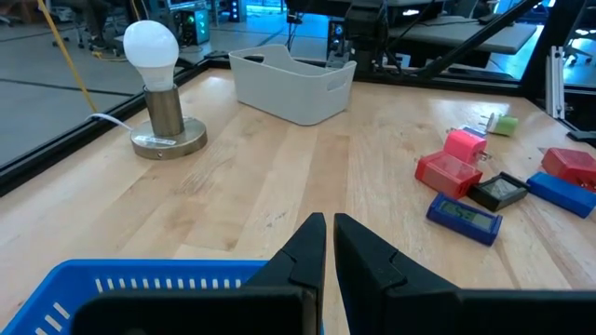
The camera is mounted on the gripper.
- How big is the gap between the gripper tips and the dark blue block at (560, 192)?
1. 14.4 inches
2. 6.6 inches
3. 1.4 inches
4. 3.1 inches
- 1
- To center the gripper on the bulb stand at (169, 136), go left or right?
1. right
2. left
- 2
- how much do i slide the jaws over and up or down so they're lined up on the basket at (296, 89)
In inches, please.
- 0.7 inches left / 0.6 inches up
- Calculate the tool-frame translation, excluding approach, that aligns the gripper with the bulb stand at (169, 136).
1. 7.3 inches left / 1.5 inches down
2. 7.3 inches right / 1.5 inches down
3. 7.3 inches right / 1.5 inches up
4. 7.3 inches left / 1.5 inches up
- 1
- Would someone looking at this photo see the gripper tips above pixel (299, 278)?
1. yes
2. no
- 1
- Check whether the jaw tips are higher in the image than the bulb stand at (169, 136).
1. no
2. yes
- 1
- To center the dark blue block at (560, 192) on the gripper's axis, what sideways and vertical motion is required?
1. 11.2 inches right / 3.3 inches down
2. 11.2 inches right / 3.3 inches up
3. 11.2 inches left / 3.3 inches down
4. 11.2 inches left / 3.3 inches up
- 1
